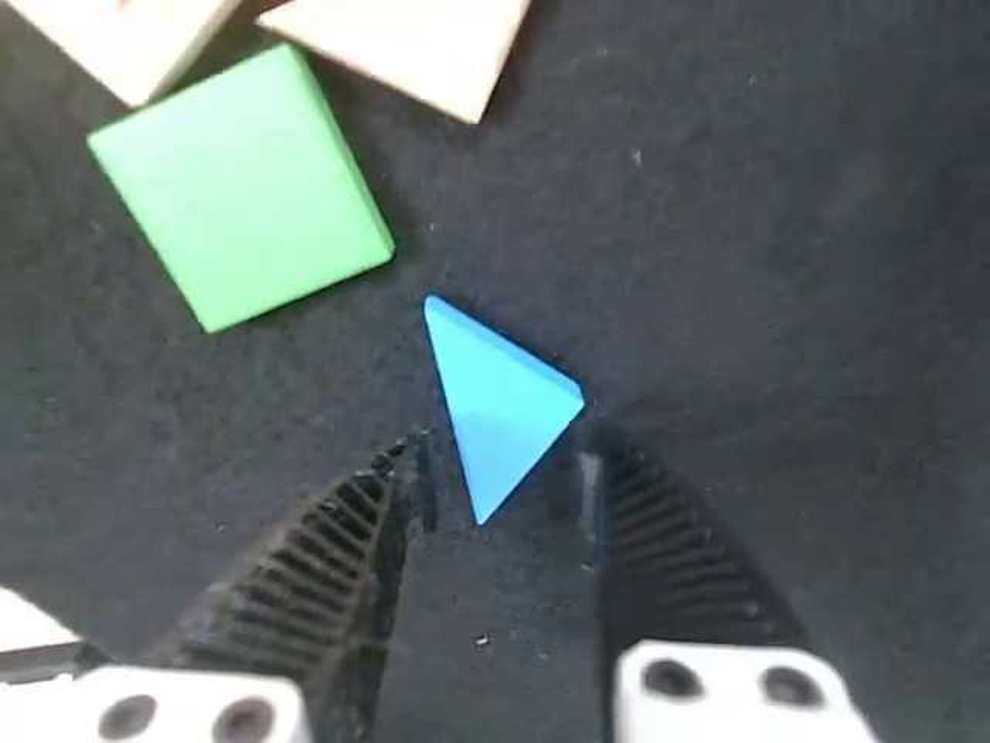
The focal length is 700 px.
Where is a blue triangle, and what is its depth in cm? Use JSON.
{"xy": [511, 403], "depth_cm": 13.6}
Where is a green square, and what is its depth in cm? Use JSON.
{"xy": [235, 174], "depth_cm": 11.9}
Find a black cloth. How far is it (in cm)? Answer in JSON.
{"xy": [716, 202], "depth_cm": 13.9}
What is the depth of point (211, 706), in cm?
7.3
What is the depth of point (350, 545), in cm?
10.1
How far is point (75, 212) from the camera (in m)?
0.131
